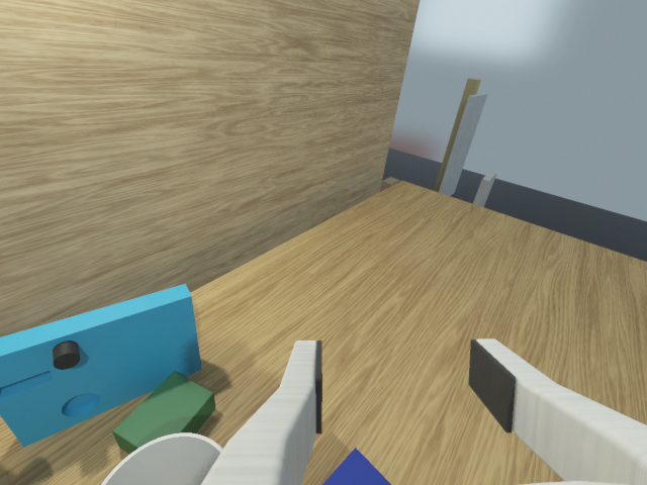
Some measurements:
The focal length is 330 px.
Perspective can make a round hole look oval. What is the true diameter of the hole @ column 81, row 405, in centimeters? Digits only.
3.4

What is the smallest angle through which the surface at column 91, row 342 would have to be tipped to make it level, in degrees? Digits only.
90

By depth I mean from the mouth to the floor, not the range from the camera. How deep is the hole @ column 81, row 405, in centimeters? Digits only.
1.1

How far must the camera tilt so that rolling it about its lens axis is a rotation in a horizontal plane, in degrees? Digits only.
58

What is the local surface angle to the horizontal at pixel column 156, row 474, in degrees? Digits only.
87

